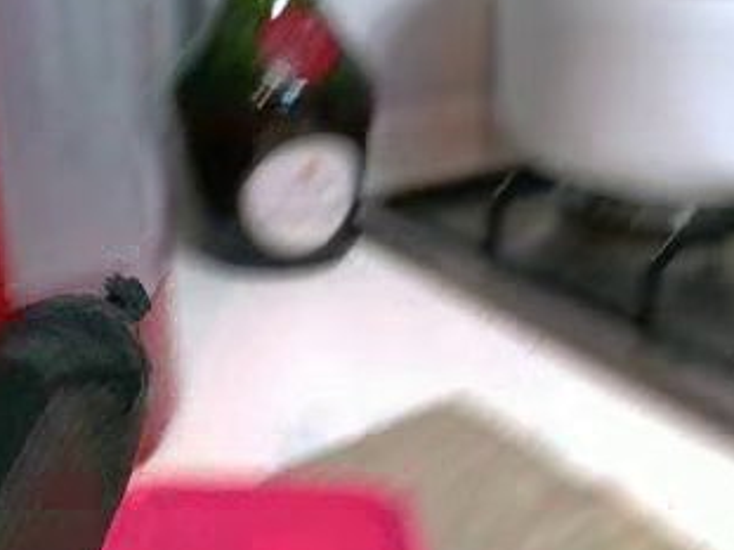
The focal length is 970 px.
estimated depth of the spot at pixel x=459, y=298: 17.6 inches
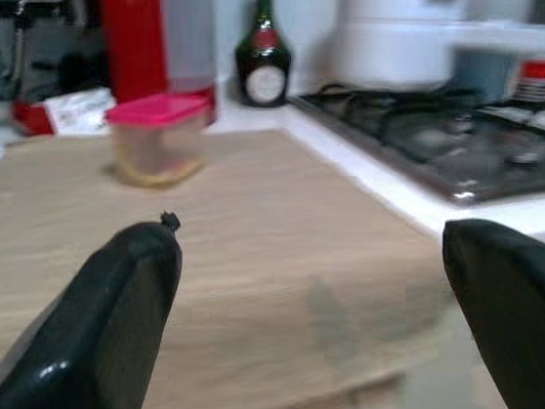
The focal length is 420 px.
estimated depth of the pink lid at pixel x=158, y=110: 14.8 inches
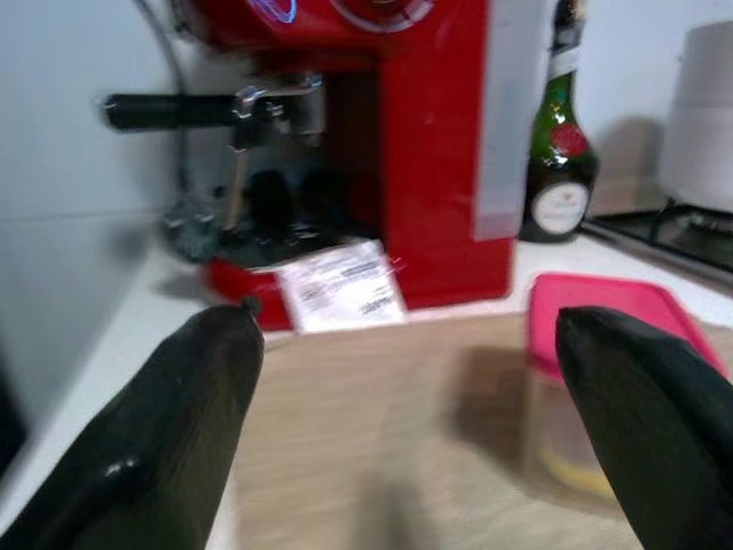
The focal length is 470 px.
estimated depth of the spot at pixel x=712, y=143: 17.0 inches
